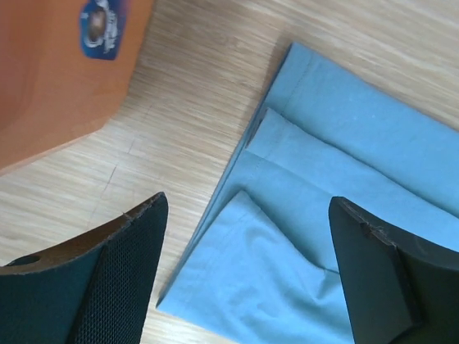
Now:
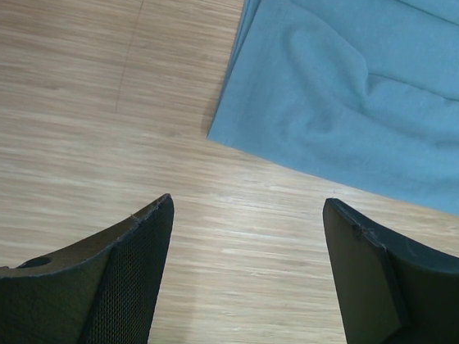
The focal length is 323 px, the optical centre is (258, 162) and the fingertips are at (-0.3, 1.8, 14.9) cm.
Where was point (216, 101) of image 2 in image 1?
[172, 271]
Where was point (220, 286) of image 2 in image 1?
out of view
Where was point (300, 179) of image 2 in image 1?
out of view
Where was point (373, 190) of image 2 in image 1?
out of view
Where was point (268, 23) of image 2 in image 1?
[233, 220]
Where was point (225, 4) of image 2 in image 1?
[195, 190]
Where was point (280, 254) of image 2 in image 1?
out of view
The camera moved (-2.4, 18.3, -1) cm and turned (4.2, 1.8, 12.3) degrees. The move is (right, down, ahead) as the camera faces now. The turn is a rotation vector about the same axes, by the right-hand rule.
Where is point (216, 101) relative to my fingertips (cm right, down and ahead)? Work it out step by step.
Same point in image 1: (172, 271)
Lens distortion: small
Without the rotation = (172, 271) rotated by (-4.2, -1.8, -12.3) degrees = (187, 317)
Disparity in y = 317 − 101 = 216 px
Pixels from centre = 317 − 162 = 155 px
Depth = (focal length × move down − pixels from centre × move ahead) / disparity = (323 × 18.3 − 155 × (-1)) / 216 = (5910.9 − (-155)) / 216 = 6065.9 / 216 = 28.1 cm
Right of the camera = (x − centre x) × depth / focal length = (216 − 258) × 28.1 / 323 = -3.7 cm
Down from the camera = (y − centre y) × depth / focal length = (101 − 162) × 28.1 / 323 = -5.3 cm
Offset = (right, down, depth) − fingertips = (-3.7, -5.3, 28.1) − (-0.3, 1.8, 14.9) = (-3.4, -7.1, 13.2) cm
Between the fingers? no
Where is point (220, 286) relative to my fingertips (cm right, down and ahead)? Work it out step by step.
Same point in image 1: out of view, so can't triangulate
Estimated depth ≈ 31.2 cm
Right of the camera = (x − centre x) × depth / focal length = (220 − 258) × 31.2 / 323 = -3.7 cm
Down from the camera = (y − centre y) × depth / focal length = (286 − 162) × 31.2 / 323 = 12.0 cm
Offset = (right, down, depth) − fingertips = (-3.7, 12.0, 31.2) − (-0.3, 1.8, 14.9) = (-3.4, 10.2, 16.3) cm
Between the fingers? no
